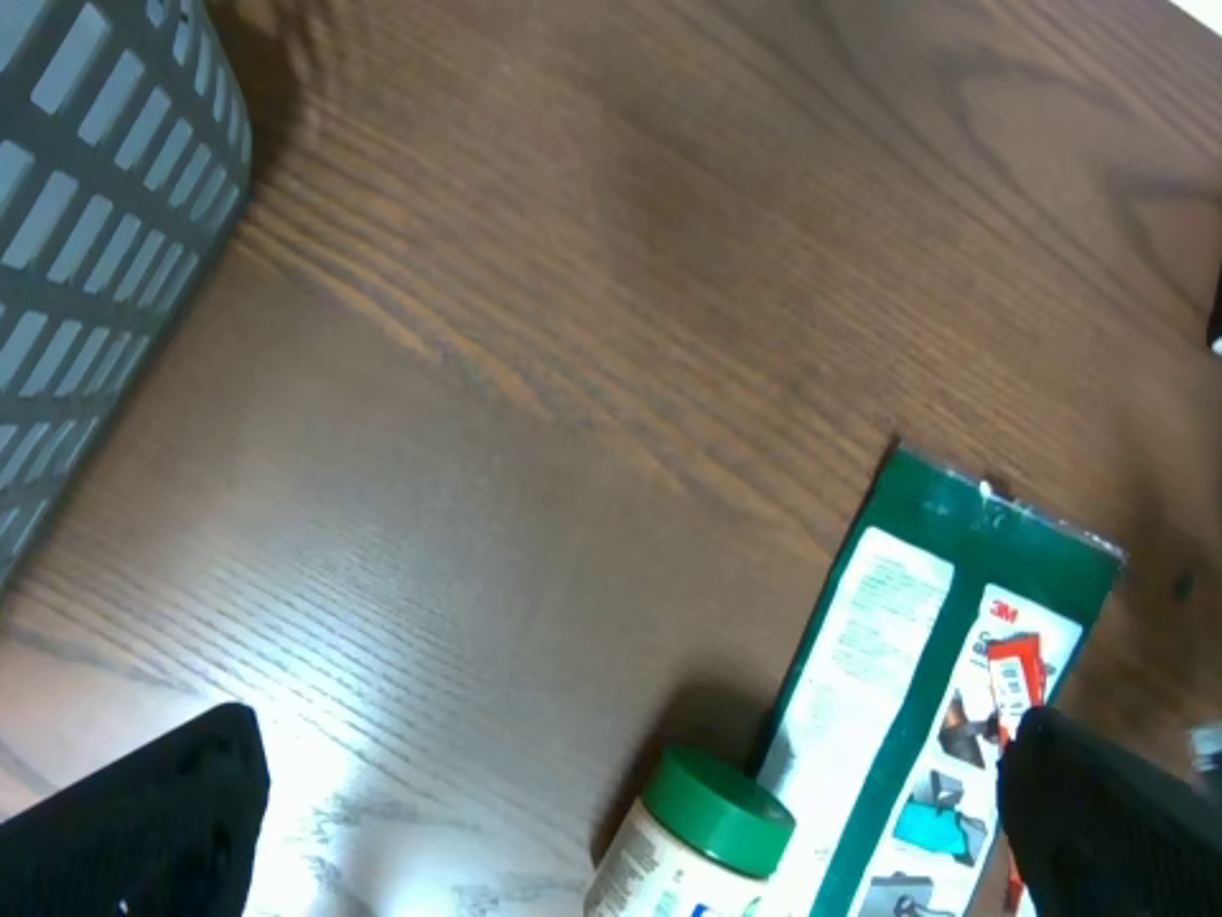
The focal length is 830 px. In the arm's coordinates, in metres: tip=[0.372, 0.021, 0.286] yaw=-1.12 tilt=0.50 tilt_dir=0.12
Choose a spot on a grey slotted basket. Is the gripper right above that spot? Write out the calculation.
Grey slotted basket: at (29, 141)
Going straight down, the gripper lands at: (513, 539)
Gap right in the image ≈ -0.119 m
Gap up in the image ≈ 0.108 m
Image right, in the arm's axes = (cos(yaw), sin(yaw)) = (cos(-1.12), sin(-1.12)) = (0.436, -0.900)
Image up, in the arm's axes = (-sin(yaw), cos(yaw)) = (0.900, 0.436)
Move = gap right * image right + gap up * image up = -0.119 * (0.436, -0.900) + 0.108 * (0.900, 0.436) = (0.045, 0.154) m
New position = tip + move = (0.372, 0.021) + (0.045, 0.154) = (0.417, 0.175) m
Distance to move = sqrt(0.045^2 + 0.154^2) = 0.160 m
Lined up (within 0.02 m)? 0.160 >= 0.02, so no
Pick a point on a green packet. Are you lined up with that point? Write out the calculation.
Green packet: at (963, 574)
Going straight down, the gripper lands at: (513, 539)
Gap right in the image ≈ 0.221 m
Gap up in the image ≈ -0.017 m
Image right, in the arm's axes = (cos(yaw), sin(yaw)) = (cos(-1.12), sin(-1.12)) = (0.436, -0.900)
Image up, in the arm's axes = (-sin(yaw), cos(yaw)) = (0.900, 0.436)
Move = gap right * image right + gap up * image up = 0.221 * (0.436, -0.900) + (-0.017) * (0.900, 0.436) = (0.081, -0.206) m
New position = tip + move = (0.372, 0.021) + (0.081, -0.206) = (0.453, -0.185) m
Distance to move = sqrt(0.081^2 + (-0.206)^2) = 0.221 m
Lined up (within 0.02 m)? 0.221 >= 0.02, so no
